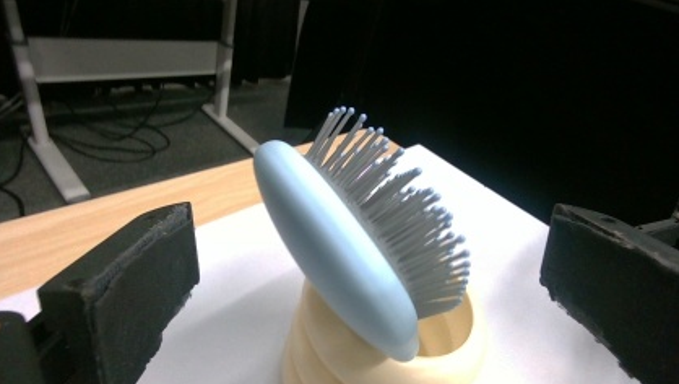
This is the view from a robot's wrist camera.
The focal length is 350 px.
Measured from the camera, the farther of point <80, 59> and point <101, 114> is point <101, 114>.
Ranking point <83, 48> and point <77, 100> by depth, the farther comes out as point <77, 100>.
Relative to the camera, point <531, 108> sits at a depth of 3.7 feet.
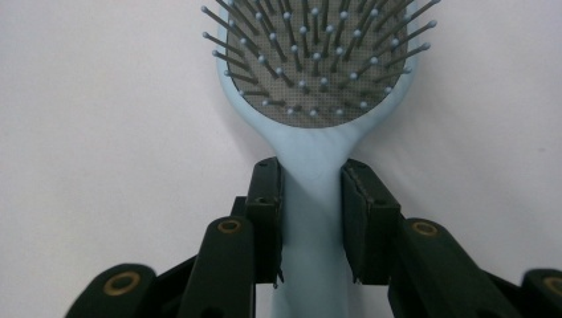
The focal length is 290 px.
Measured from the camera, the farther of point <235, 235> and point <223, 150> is point <223, 150>.
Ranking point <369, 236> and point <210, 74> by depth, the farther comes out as point <210, 74>.
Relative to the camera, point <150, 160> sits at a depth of 0.4 feet.
